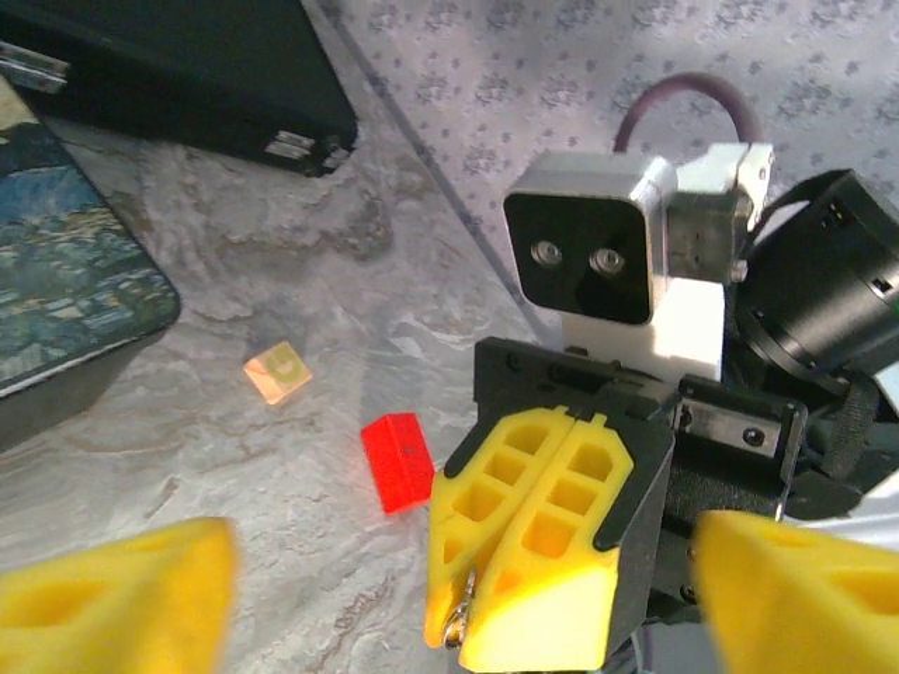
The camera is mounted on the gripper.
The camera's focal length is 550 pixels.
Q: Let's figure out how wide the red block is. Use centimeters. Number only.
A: 4.0
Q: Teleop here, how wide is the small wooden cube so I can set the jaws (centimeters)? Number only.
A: 3.3
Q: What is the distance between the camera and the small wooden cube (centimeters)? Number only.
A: 33.6
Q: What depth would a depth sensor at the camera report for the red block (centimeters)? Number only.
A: 35.8
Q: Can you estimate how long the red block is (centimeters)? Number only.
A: 6.1
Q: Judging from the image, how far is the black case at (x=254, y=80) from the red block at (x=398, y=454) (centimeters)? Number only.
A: 26.9
